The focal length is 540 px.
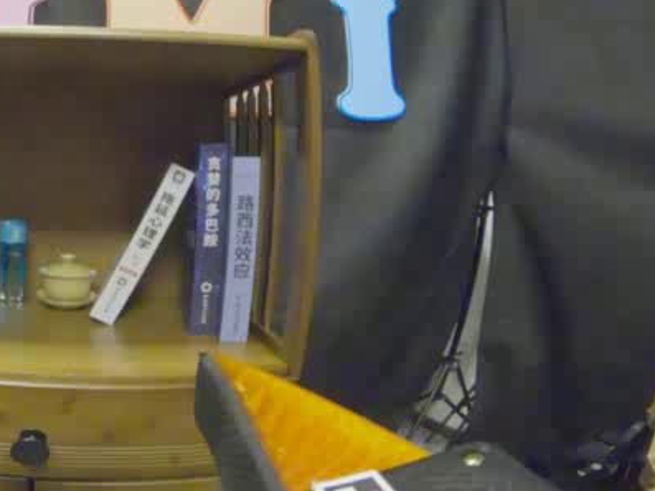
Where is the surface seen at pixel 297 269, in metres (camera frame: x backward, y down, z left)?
(-0.569, 0.028, 0.030)

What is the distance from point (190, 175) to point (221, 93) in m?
0.19

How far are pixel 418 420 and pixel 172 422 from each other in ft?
3.40

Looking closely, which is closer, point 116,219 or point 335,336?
point 116,219

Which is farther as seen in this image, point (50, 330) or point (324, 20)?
point (324, 20)

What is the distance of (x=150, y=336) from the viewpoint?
62.6 cm

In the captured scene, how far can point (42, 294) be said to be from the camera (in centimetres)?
67.6

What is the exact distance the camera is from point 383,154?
105.6 centimetres

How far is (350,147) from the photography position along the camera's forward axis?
1019mm

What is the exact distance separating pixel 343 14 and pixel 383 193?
396mm

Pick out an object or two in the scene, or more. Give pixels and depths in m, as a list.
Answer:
- closed brown wooden cabinet drawer (63, 414): 0.459 m

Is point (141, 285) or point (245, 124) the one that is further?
point (141, 285)

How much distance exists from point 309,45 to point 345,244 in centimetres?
55.7

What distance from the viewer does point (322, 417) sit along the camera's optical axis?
0.12m

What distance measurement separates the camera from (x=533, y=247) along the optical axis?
1.22 m

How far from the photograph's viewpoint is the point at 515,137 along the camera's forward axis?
4.064 feet

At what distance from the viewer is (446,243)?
120.3 cm

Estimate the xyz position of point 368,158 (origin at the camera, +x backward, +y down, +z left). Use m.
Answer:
(-1.044, -0.184, -0.085)
